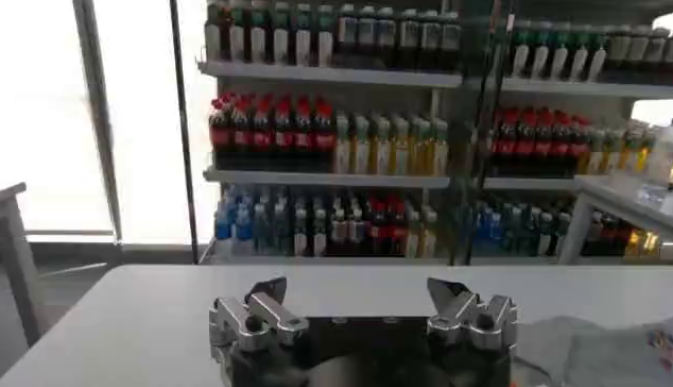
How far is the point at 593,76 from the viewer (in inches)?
50.12

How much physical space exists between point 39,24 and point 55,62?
0.16 meters

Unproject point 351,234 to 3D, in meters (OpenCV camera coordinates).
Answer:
(0.059, 0.156, 1.333)

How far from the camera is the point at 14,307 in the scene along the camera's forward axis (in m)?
1.59

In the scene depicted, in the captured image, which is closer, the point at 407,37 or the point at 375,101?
the point at 407,37

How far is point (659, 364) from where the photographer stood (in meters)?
0.34

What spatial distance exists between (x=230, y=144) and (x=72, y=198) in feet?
4.32

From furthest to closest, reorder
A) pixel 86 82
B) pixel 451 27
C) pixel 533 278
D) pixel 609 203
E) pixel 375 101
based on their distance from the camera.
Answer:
1. pixel 86 82
2. pixel 375 101
3. pixel 451 27
4. pixel 609 203
5. pixel 533 278

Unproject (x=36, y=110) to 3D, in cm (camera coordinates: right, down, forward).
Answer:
(-151.5, -42.0, 176.8)

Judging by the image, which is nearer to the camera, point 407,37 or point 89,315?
point 89,315

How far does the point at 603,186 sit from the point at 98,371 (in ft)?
4.30

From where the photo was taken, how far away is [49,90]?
5.716 ft

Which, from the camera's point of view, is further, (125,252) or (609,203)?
(125,252)

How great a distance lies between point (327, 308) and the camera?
1.458 feet

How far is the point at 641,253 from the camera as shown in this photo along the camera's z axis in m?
1.44

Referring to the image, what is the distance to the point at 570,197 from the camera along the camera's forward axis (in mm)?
1561

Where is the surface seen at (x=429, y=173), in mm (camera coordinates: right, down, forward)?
(346, -72, 1307)

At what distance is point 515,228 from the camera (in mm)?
1384

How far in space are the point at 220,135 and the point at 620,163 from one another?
4.981 feet

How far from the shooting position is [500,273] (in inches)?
21.42

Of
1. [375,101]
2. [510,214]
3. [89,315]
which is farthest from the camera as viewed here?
[375,101]

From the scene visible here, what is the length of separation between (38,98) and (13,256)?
1.29 metres

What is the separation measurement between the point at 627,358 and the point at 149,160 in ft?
6.62
